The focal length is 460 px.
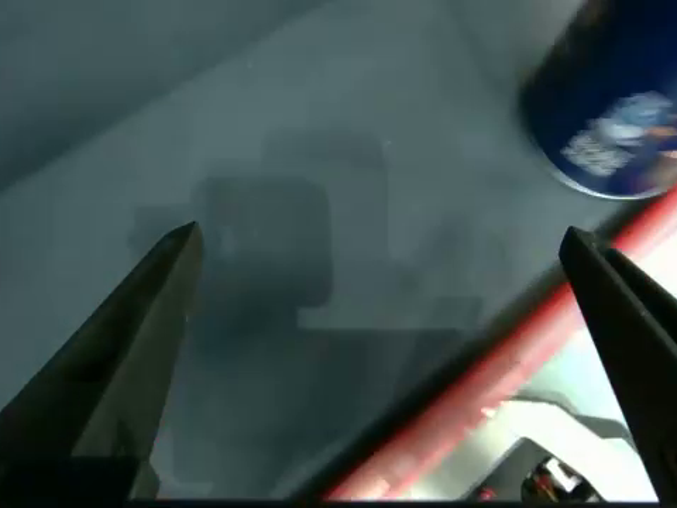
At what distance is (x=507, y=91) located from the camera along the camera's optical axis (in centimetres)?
18.5

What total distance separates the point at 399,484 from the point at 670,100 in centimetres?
14.3

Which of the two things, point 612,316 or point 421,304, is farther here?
point 421,304

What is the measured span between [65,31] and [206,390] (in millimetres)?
156

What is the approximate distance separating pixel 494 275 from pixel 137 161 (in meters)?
0.136

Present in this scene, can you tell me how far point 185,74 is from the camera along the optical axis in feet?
0.609

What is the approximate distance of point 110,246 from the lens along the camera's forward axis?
0.534ft

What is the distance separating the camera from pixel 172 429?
14.5 centimetres

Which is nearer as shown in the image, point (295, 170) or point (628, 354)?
point (628, 354)

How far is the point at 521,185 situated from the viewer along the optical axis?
0.172 m

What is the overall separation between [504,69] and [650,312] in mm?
129

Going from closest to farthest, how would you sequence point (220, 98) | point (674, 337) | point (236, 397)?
point (674, 337) → point (236, 397) → point (220, 98)

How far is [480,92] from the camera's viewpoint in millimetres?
185

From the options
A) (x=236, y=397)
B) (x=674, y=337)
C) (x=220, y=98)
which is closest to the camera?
(x=674, y=337)

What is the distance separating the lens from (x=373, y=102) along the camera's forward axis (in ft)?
0.599

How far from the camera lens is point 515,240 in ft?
0.540

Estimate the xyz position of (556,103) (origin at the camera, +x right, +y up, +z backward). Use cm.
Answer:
(7.7, 5.3, -16.0)

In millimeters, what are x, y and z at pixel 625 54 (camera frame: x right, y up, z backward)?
(81, 56, -128)

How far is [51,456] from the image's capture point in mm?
65

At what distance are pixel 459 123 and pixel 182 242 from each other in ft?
0.387

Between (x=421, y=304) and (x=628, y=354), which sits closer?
(x=628, y=354)

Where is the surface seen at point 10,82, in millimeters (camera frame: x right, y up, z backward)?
(-127, 67, -183)

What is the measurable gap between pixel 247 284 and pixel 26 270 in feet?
0.248
